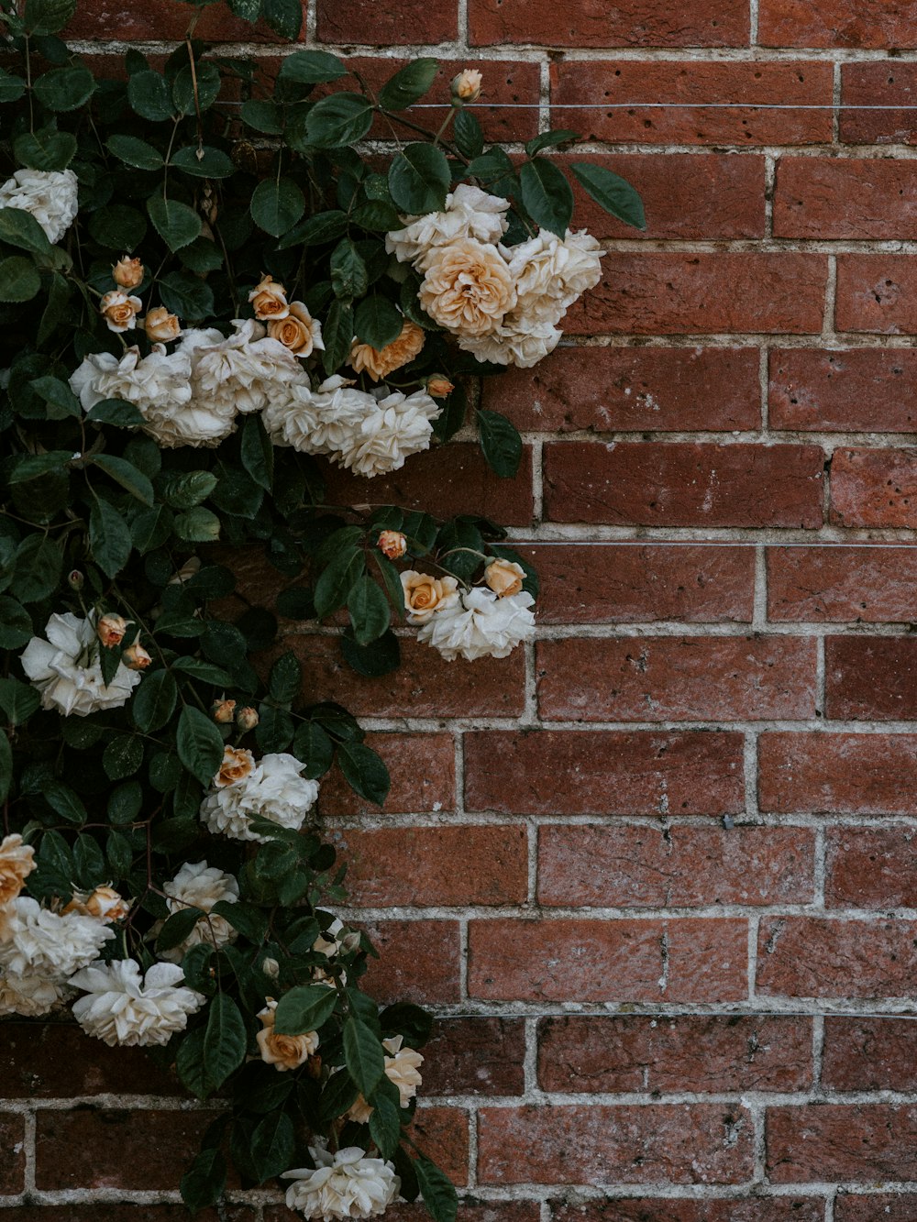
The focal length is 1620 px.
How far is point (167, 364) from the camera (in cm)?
116.1
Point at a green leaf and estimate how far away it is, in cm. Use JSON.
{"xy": [363, 1055], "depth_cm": 115.3}
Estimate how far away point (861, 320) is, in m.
1.293
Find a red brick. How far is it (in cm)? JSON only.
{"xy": [693, 96], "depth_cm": 127.5}
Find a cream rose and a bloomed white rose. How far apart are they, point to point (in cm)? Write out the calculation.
Cream rose: pixel (468, 287), depth ≈ 116.5 cm
Bloomed white rose: pixel (134, 1002), depth ≈ 118.3 cm
Offset across the image ≈ 57.3 cm
Depth offset = 118.3 − 116.5 = 1.8 cm
Straight-line distance = √(offset across the image² + depth offset²) = √(57.3² + 1.8²) = 57.3 cm
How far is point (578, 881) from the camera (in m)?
1.306
